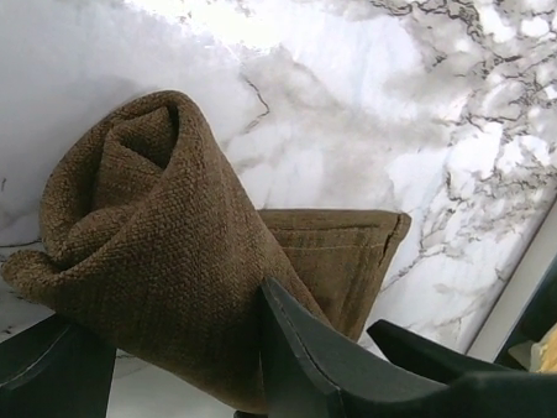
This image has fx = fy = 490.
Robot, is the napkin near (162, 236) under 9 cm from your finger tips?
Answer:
yes
